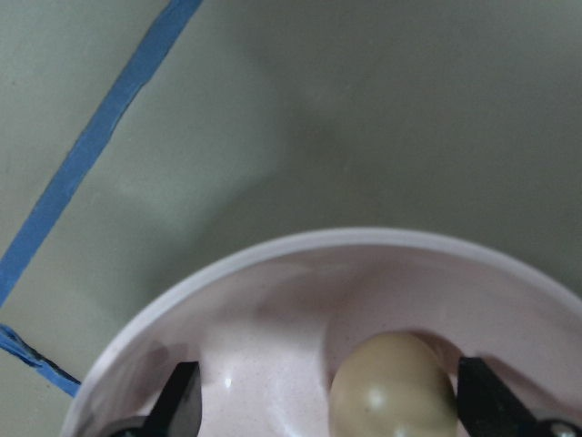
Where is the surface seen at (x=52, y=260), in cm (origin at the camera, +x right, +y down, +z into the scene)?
(-9.4, 1.6, 16.5)

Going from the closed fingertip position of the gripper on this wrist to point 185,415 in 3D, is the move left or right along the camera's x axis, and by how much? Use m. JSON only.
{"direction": "left", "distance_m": 0.045}

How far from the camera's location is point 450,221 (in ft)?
0.526

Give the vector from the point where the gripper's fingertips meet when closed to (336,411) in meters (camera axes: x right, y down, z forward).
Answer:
(0.002, 0.008, -0.015)

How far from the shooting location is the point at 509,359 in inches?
6.11

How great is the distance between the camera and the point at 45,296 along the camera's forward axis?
16.7 centimetres

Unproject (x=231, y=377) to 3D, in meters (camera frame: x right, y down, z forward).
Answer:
(-0.024, 0.060, 0.160)

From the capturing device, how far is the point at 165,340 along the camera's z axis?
160mm

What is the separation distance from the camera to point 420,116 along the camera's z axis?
0.154 m

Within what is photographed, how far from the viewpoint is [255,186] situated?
15.9 cm

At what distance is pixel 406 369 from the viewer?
0.141m

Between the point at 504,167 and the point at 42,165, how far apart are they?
0.568ft

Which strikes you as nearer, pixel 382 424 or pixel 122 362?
pixel 382 424

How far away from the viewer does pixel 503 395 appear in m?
0.119

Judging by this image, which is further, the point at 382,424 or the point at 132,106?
the point at 132,106

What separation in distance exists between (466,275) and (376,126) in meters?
0.065

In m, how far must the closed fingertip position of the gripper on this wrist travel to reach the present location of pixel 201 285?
0.058

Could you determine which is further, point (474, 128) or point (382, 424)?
point (474, 128)

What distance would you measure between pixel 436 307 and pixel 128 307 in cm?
11.9

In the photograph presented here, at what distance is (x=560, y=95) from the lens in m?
0.153

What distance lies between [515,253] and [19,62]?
19.8 cm

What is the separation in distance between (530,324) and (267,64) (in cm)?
13.6

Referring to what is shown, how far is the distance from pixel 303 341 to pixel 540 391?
8.9cm

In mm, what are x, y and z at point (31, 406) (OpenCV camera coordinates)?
(-109, 77, 174)
